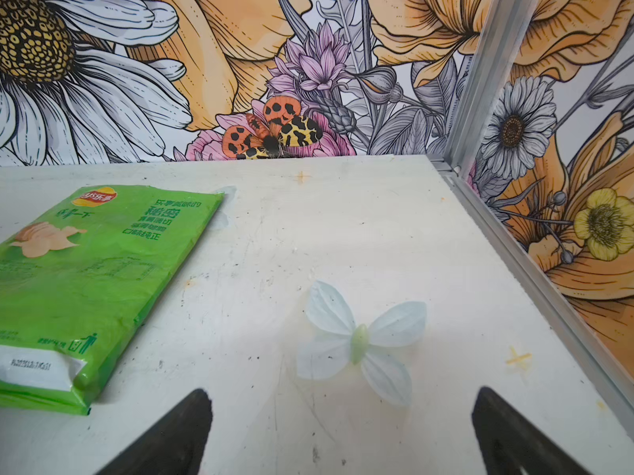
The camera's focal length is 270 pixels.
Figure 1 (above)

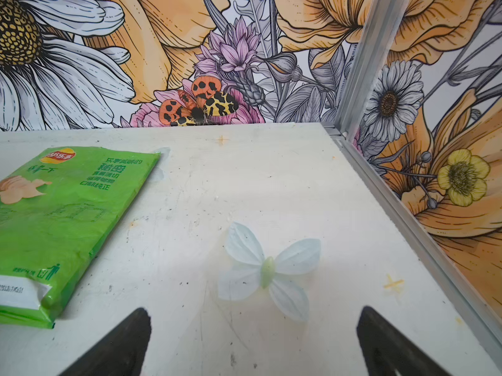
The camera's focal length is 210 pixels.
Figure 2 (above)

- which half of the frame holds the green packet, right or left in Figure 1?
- Left.
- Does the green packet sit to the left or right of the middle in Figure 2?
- Left.
